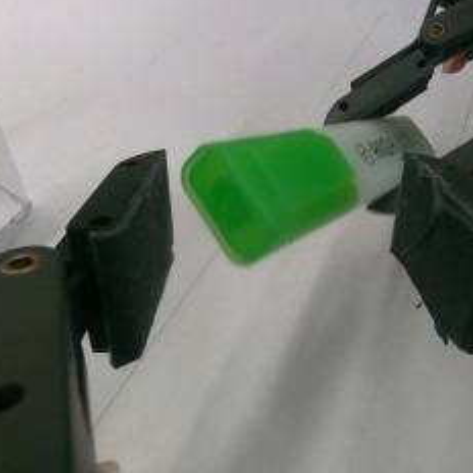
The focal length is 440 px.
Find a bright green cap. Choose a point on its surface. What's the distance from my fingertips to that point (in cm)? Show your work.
Where the fingertips would meet: at (274, 209), depth: about 10.8 cm
Bright green cap: at (268, 184), depth: about 9.8 cm
Ahead = object depth - fingertip depth = 9.8 - 10.8 = -1.0 cm
Right of the fingertips: about -0.2 cm
Down from the fingertips: about -0.5 cm
Total distance = sqrt(ahead^2 + right^2 + down^2) = sqrt((-1.0)^2 + (-0.2)^2 + (-0.5)^2) = 1.1 cm
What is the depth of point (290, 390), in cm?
18.2
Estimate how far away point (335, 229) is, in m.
0.235
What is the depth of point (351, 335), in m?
0.201
